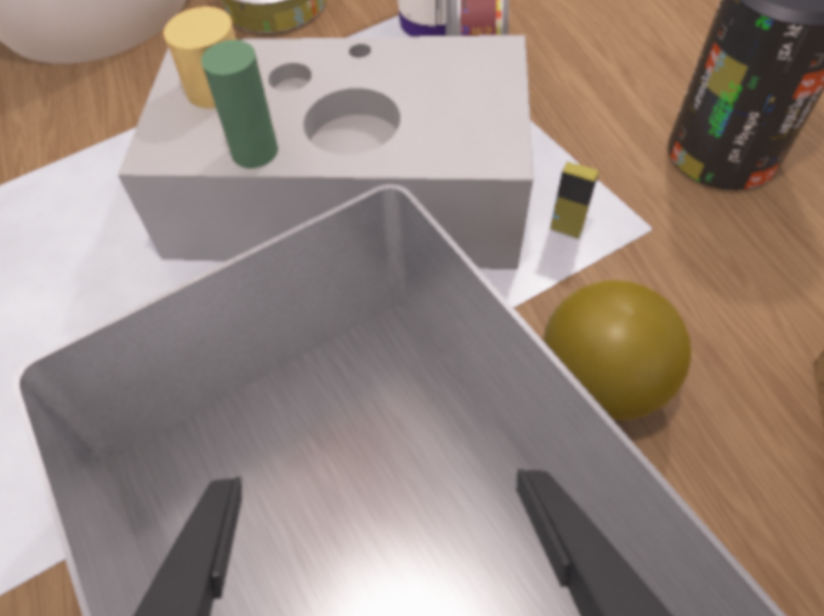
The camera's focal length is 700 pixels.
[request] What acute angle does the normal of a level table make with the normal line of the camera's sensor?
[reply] 33°
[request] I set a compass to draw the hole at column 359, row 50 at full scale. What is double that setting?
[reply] 14 millimetres
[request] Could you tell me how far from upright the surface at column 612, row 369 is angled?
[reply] 42°
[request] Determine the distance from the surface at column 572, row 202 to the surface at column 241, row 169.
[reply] 185 millimetres
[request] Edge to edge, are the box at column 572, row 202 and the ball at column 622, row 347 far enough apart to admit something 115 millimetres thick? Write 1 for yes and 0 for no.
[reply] 0
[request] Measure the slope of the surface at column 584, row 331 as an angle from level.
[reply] 38°
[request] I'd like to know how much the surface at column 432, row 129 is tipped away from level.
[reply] 0°
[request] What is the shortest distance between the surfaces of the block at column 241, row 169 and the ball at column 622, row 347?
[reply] 47 millimetres
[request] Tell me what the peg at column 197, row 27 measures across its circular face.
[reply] 36 millimetres
